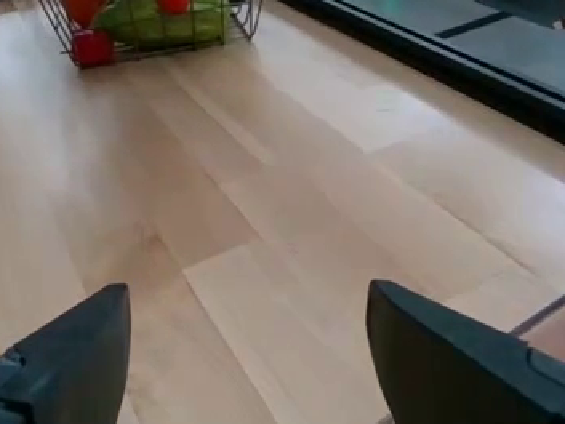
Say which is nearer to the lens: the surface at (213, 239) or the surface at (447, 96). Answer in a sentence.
From the camera's viewpoint, the closer of the surface at (213, 239) and the surface at (447, 96) is the surface at (213, 239).
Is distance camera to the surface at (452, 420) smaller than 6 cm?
No.
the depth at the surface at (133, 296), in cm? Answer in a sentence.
Along the camera's viewing axis, the surface at (133, 296) is 24.5 cm out.
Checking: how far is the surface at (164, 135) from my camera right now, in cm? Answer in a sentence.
From the viewpoint of this photo, the surface at (164, 135) is 35.7 cm away.
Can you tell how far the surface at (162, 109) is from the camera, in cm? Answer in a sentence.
The surface at (162, 109) is at a depth of 38.5 cm.
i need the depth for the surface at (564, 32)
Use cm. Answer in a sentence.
The camera sees the surface at (564, 32) at a depth of 262.7 cm.
